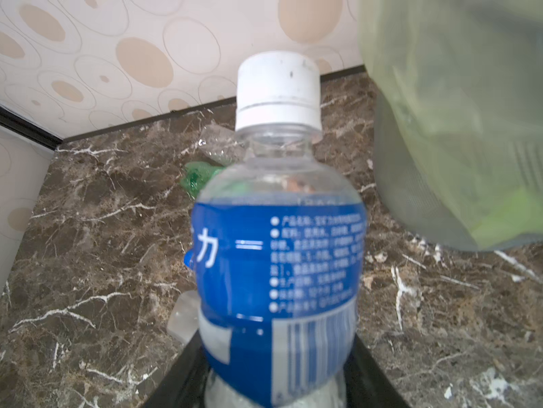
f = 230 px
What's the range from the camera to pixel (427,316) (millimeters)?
276 mm
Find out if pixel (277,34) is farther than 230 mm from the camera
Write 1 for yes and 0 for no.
1
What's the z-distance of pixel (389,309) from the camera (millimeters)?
290 mm
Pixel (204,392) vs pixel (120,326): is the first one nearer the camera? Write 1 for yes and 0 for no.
1
